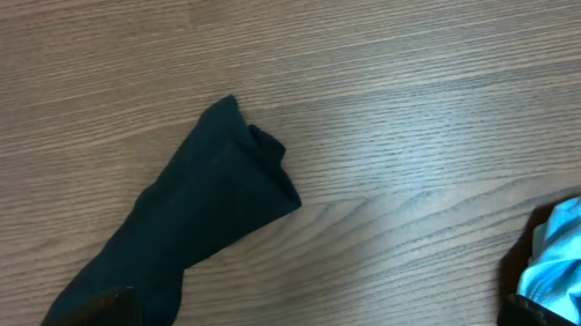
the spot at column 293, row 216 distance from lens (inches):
12.8
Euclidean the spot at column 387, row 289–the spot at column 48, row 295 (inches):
12.0
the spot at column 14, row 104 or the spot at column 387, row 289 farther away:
spot at column 14, row 104
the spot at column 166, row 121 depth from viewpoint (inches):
13.6
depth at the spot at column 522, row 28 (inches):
12.1
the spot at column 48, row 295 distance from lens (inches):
13.9
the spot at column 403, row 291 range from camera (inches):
12.3
